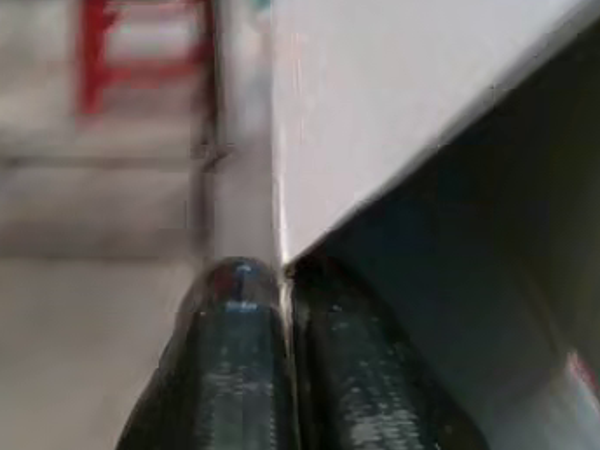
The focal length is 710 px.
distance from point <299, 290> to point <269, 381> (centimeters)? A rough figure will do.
I'd say 2 cm.

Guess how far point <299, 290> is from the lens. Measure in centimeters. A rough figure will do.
Its depth is about 8 cm.

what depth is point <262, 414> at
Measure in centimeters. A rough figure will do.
Depth: 6 cm.

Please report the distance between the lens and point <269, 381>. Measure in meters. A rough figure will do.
Point <269, 381> sits about 0.06 m away.

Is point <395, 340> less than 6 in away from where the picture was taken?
Yes

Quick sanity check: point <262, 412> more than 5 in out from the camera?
No

